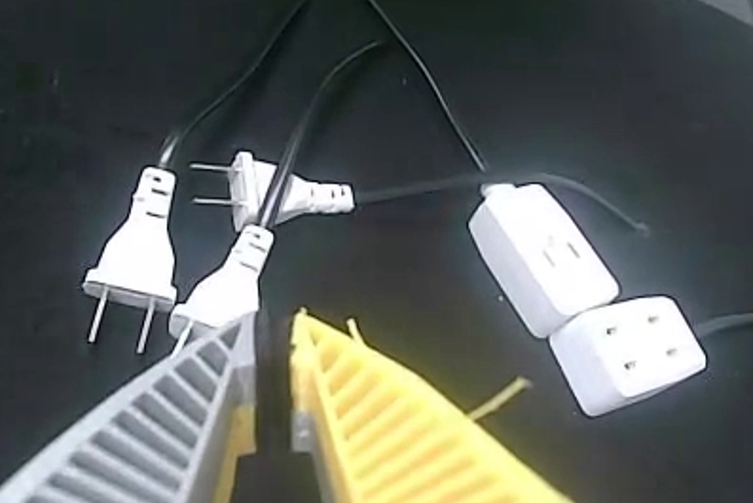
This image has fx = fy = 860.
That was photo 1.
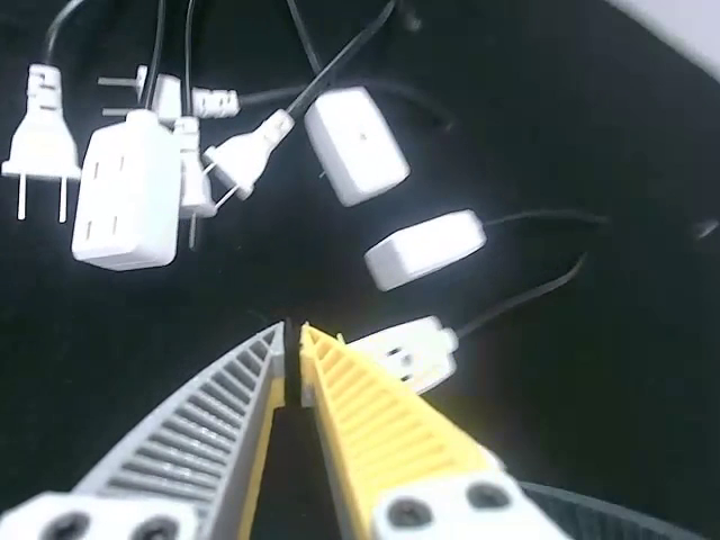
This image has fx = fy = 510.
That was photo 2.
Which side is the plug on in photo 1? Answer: right
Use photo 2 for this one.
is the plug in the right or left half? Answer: left
